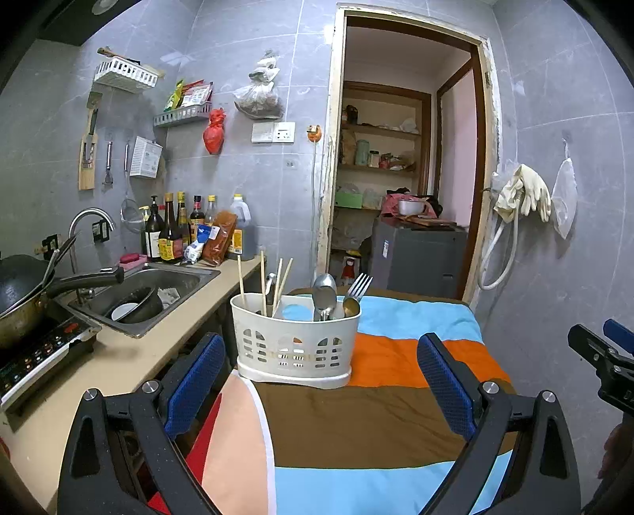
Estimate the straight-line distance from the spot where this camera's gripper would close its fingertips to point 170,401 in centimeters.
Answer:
8.6

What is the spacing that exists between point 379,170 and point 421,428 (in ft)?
7.02

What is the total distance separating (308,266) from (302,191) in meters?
0.30

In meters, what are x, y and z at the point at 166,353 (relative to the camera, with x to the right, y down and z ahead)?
(-0.282, 0.159, 0.367)

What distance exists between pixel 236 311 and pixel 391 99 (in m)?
2.35

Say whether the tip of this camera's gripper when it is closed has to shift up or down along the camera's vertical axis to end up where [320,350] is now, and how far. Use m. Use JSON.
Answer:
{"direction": "down", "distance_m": 0.079}

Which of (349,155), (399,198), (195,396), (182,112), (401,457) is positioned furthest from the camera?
(349,155)

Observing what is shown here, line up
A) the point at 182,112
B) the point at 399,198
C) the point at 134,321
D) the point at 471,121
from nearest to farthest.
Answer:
1. the point at 134,321
2. the point at 182,112
3. the point at 471,121
4. the point at 399,198

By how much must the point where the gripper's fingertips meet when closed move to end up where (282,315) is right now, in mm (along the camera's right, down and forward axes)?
(-58, 43, 254)

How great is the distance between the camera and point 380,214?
1924 millimetres

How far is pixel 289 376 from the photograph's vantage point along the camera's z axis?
338mm

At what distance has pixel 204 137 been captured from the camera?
2.572ft

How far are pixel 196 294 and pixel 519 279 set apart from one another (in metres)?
1.17

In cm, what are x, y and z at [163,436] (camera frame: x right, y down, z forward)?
(-4.2, 4.6, 4.4)

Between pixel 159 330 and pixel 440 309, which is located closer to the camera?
pixel 159 330

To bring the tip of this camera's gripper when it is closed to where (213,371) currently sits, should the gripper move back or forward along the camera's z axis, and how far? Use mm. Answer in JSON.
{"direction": "back", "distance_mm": 36}

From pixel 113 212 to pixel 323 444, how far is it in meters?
0.96

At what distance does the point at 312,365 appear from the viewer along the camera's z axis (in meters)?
0.33

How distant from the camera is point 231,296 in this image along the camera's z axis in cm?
66.7

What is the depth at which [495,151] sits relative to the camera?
0.76 metres

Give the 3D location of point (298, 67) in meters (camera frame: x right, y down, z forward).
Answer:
(-0.079, -0.810, 0.734)

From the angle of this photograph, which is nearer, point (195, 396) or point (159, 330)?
point (195, 396)

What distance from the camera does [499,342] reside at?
82.2 centimetres

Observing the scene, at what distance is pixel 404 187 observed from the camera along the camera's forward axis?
80.62 inches

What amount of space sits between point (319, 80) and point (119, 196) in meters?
0.90

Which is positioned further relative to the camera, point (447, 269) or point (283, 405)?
point (447, 269)

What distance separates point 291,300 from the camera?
37.9 cm
